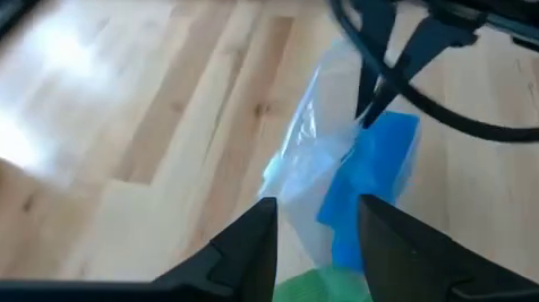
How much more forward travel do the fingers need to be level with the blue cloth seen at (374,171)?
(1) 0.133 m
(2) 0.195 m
(1)
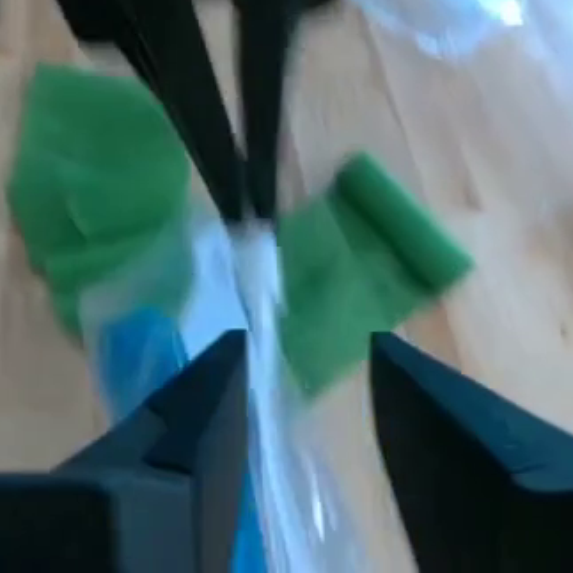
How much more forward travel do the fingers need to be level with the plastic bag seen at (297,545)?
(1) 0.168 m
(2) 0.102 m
(2)
